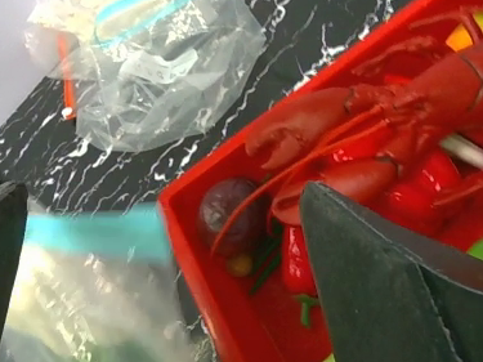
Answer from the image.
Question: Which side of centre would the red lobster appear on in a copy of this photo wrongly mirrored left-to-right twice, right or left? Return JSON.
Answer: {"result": "right"}

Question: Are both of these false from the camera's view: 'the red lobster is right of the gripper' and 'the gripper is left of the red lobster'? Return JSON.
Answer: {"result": "no"}

